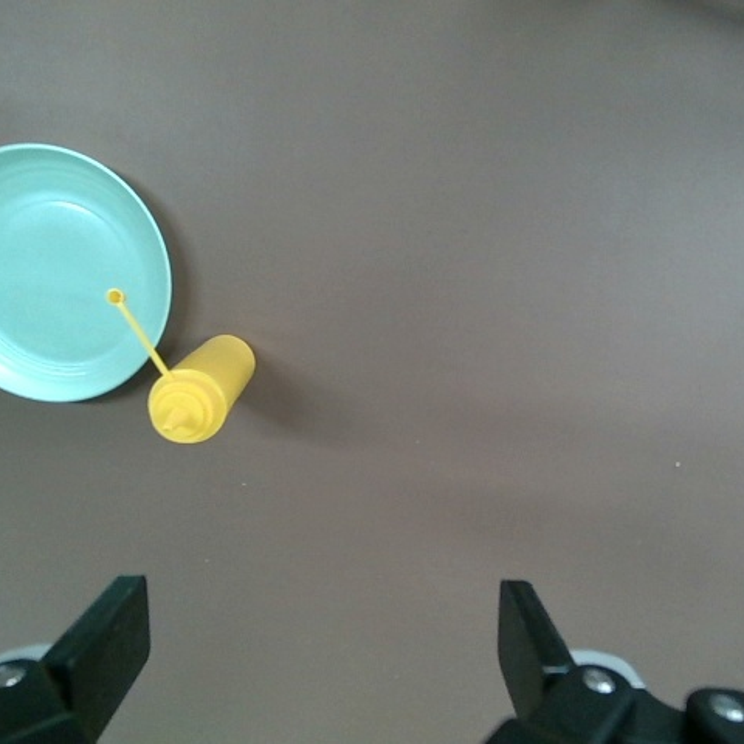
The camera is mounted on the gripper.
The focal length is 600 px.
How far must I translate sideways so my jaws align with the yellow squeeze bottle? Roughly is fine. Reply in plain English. 3 in left to line up with the yellow squeeze bottle.
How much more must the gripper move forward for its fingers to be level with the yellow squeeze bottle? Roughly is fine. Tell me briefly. The yellow squeeze bottle: 8 in.
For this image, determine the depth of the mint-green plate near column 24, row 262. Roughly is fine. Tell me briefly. Close to 19 in.
